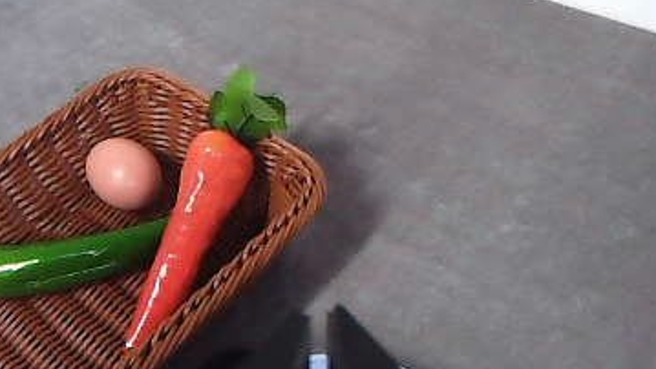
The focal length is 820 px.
[INFO] the pinkish-tan egg seen at (123, 172) width (real) (cm): 5.2
